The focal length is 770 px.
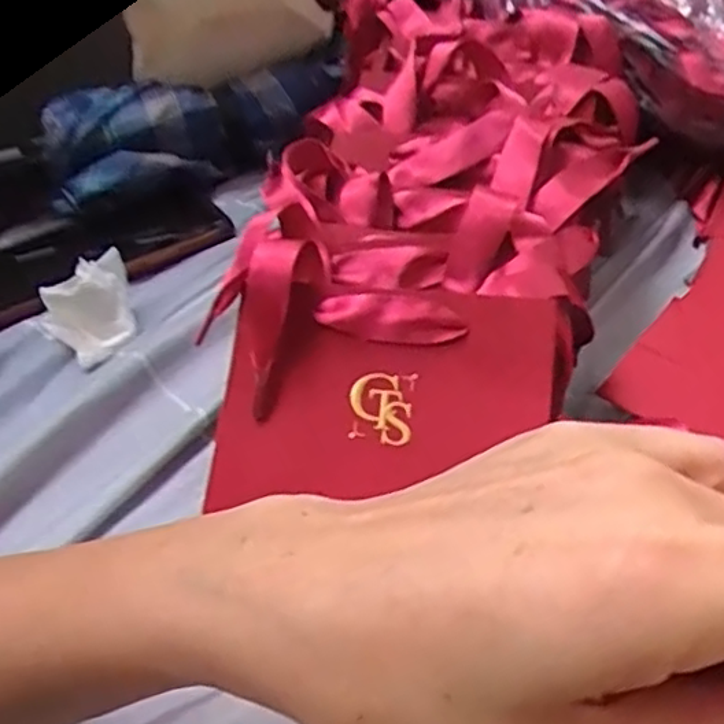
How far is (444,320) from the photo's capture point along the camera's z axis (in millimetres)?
326

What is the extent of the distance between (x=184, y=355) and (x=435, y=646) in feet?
1.02

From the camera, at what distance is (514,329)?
32.5cm

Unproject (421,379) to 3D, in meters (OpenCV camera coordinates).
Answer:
(0.026, 0.007, 0.331)

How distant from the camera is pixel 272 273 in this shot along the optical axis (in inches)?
13.13

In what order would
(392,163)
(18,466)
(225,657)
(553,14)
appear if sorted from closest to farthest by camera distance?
(225,657), (18,466), (392,163), (553,14)

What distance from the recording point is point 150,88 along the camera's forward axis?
541 millimetres

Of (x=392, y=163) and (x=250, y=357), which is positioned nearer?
(x=250, y=357)

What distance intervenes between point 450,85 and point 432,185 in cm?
9.1

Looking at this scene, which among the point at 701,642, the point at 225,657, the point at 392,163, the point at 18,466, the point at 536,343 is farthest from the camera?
the point at 392,163

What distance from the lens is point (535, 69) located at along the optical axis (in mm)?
467

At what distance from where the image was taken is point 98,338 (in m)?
0.43

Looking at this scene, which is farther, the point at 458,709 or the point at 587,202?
the point at 587,202

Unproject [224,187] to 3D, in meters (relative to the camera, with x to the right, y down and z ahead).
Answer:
(-0.099, -0.126, 0.550)

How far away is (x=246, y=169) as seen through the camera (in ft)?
1.81

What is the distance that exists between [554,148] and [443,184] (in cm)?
5.9

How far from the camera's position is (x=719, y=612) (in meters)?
0.11

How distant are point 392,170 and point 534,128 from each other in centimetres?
7.9

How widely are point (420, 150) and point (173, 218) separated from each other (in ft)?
0.67

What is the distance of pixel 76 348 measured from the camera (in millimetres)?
429

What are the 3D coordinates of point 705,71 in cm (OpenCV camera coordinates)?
(19.9, -16.8, 44.3)

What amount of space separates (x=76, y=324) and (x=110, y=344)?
25 millimetres
